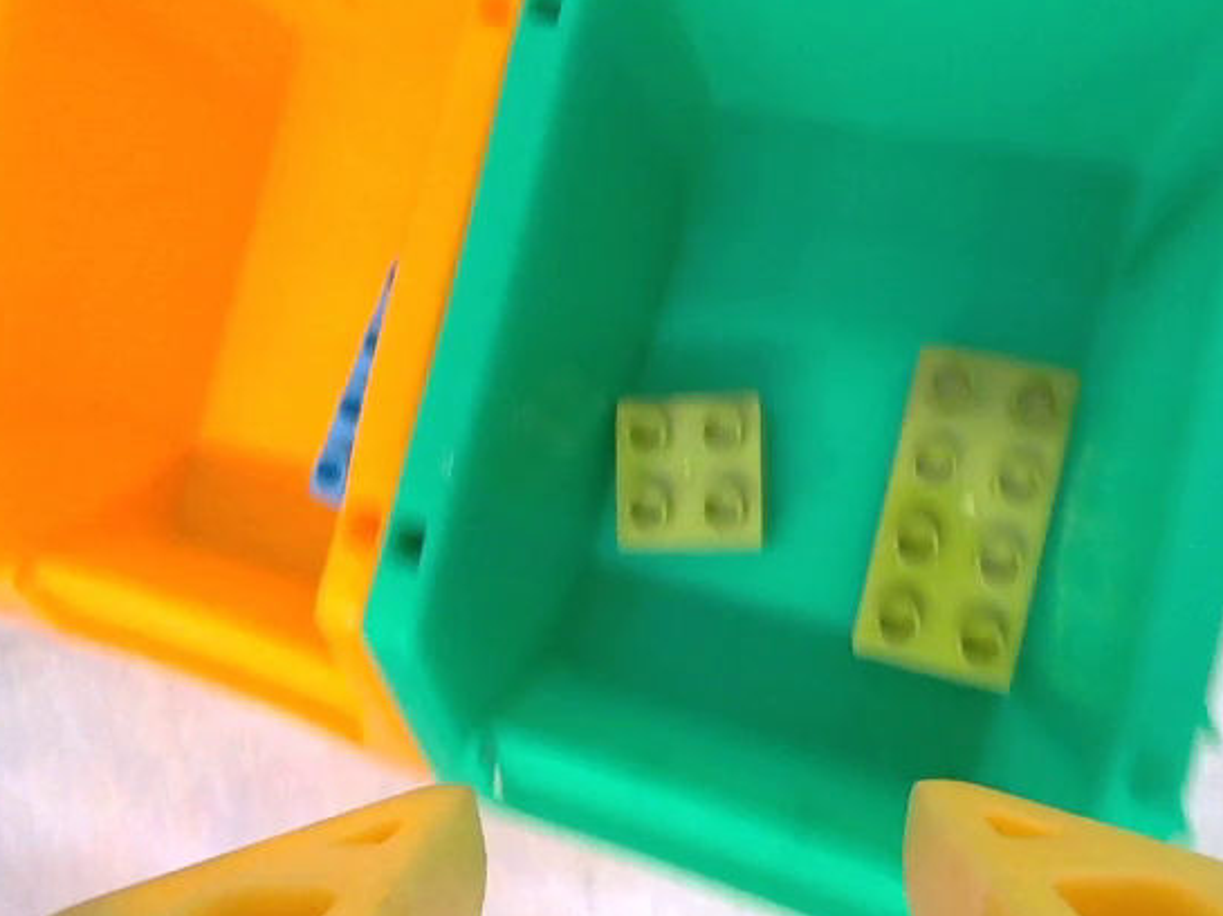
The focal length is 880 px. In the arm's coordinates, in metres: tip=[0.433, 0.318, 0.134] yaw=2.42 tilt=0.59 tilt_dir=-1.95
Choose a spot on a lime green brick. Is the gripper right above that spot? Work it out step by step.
Lime green brick: at (963, 526)
Where the gripper would land: (796, 693)
Error right in the image: about 0.036 m
Error up in the image: about 0.036 m
Image right, in the arm's axes = (cos(yaw), sin(yaw)) = (cos(2.42), sin(2.42)) = (-0.751, 0.661)
Image up, in the arm's axes = (-sin(yaw), cos(yaw)) = (-0.661, -0.751)
Move = error right * image right + error up * image up = 0.036 * (-0.751, 0.661) + 0.036 * (-0.661, -0.751) = (-0.051, -0.003) m
Goal = tip + move = (0.433, 0.318) + (-0.051, -0.003) = (0.382, 0.315) m
Length of the move = sqrt((-0.051)^2 + (-0.003)^2) = 0.051 m
Lined up (within 0.02 m)? 0.051 >= 0.02, so no
